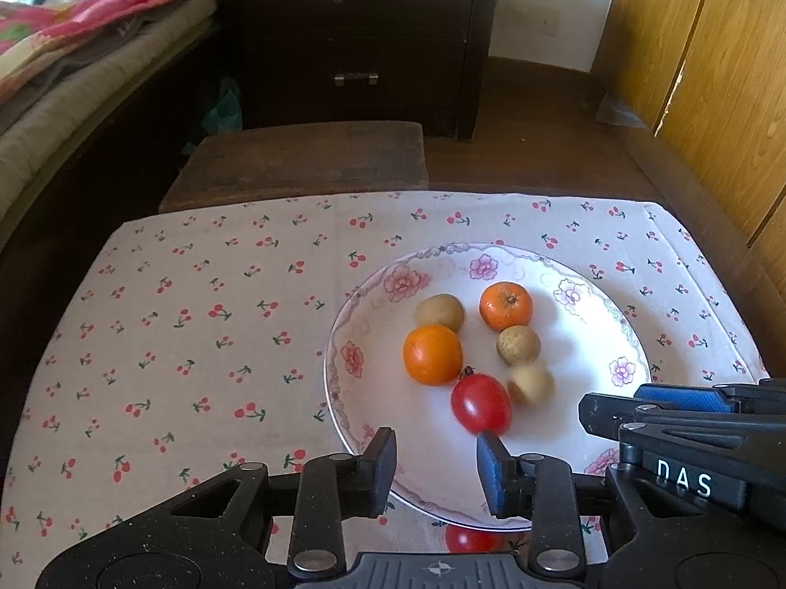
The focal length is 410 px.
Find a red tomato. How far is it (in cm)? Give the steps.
Position in the image: (478, 400)
Endpoints: (450, 403), (510, 404)
Apparent size = sqrt((510 - 450)^2 + (404 - 403)^2) = 60 px
True size ≈ 3.1 cm
Depth = focal length * true size / apparent size = 410 * 3.1 / 60 = 21.2 cm
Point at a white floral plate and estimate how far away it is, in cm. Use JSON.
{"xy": [591, 350], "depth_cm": 25.6}
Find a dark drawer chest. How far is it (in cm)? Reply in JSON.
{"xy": [331, 45], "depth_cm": 66.7}
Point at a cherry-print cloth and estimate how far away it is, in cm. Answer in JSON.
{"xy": [181, 365], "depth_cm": 23.7}
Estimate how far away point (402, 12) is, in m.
0.63
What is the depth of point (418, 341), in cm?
22.3
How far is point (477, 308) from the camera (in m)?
0.27
